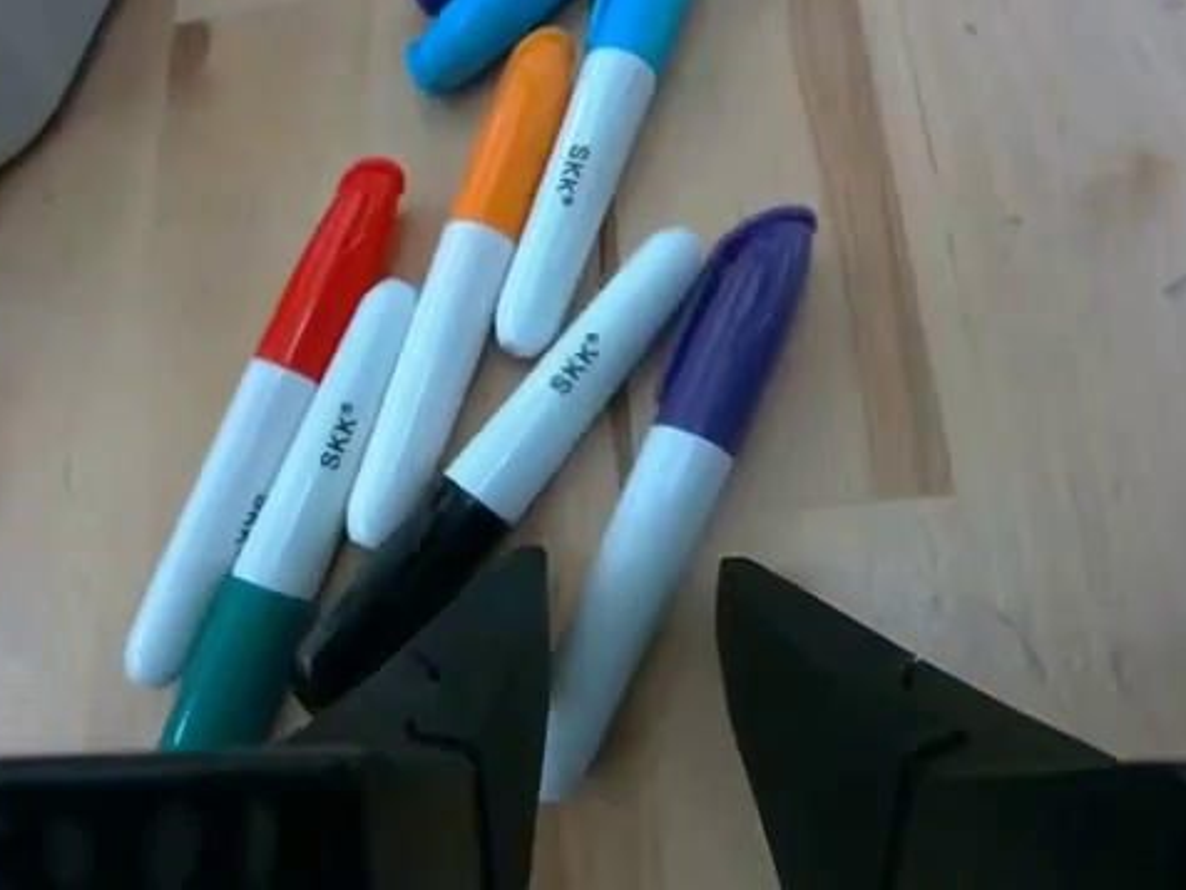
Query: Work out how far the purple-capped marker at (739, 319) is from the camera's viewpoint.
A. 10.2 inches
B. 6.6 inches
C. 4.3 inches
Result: C
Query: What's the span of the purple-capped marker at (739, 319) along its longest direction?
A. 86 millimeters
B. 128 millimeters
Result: A
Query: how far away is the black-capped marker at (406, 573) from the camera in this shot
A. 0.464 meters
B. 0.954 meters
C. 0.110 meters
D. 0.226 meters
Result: C
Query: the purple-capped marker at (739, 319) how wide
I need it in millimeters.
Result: 11 millimeters
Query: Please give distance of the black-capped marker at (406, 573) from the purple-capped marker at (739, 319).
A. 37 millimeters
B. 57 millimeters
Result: B
